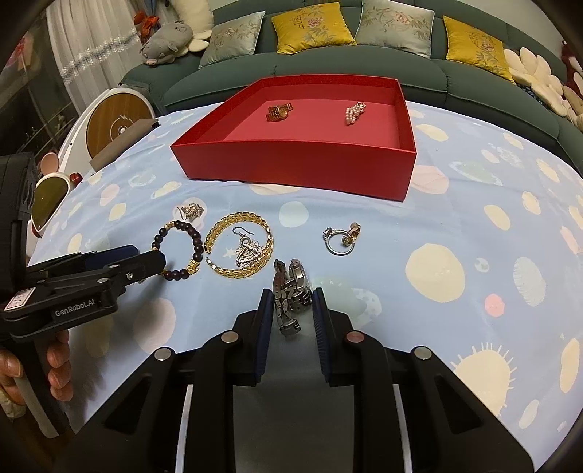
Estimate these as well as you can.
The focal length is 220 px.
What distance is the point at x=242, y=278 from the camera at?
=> About 6.2 inches
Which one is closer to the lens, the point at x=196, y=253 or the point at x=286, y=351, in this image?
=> The point at x=286, y=351
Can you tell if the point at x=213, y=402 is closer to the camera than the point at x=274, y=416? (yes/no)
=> Yes
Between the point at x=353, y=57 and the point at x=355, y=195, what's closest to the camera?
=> The point at x=355, y=195
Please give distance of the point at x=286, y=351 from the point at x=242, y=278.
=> About 2.4 inches
